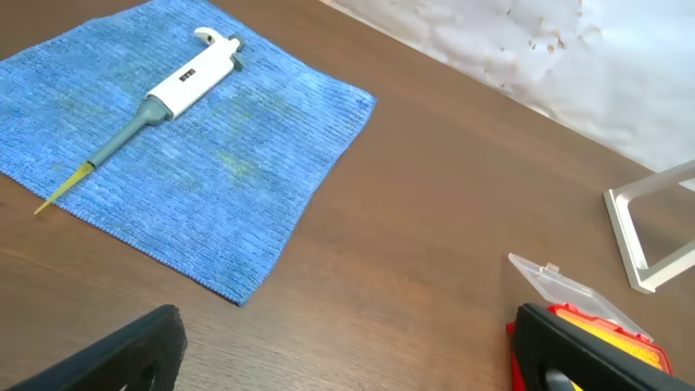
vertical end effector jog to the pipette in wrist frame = up: 1.3 cm
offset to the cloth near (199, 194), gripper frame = left: 13.5 cm / down: 6.0 cm / forward: 19.4 cm
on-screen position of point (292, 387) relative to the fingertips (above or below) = below
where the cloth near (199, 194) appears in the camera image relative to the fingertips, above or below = above
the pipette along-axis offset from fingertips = 26.5 cm
